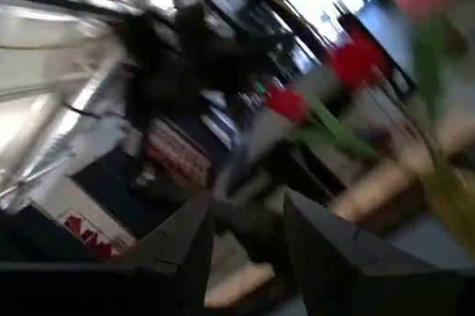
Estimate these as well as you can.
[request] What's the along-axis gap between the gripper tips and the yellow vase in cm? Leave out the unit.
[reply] 16.7
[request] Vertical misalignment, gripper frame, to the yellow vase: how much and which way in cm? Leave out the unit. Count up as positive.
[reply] -11.0
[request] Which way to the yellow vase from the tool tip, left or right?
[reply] right
